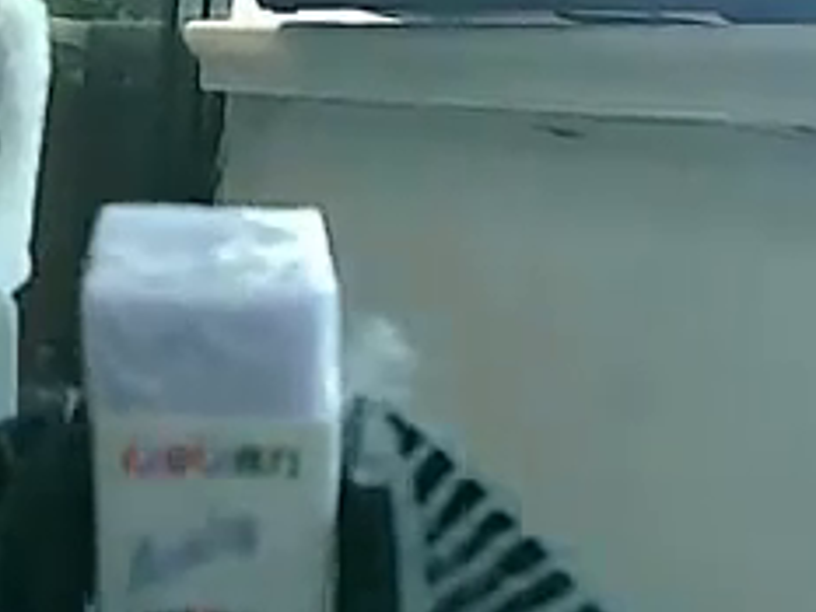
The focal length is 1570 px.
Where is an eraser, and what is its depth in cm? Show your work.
Location: (204, 582)
Edge pixels: (96, 578), (334, 578)
Size in pixels = 334 - 96 = 238 px
True size ≈ 1.8 cm
Distance = focal length * true size / size in pixels = 1570 * 1.8 / 238 = 11.9 cm
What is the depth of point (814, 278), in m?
0.49
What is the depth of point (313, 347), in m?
0.12
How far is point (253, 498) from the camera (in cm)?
11.8
